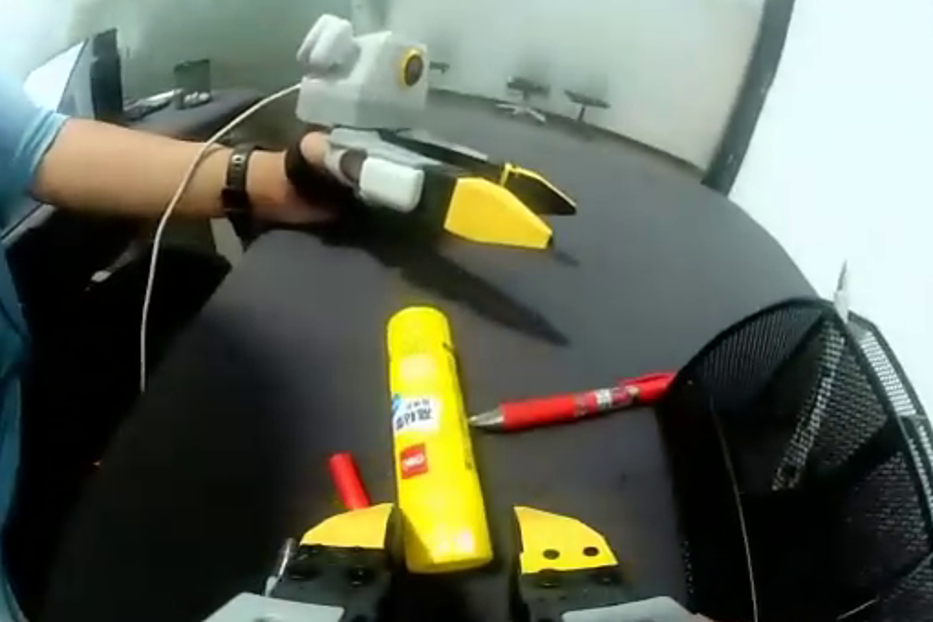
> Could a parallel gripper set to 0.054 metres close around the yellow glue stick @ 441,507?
yep
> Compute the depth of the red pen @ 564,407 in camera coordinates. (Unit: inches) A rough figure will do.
Maybe 7 inches.
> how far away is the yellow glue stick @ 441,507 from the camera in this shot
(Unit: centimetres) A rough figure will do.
I'd estimate 12 centimetres.
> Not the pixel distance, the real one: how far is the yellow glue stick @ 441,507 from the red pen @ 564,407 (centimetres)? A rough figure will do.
Roughly 8 centimetres in a straight line.
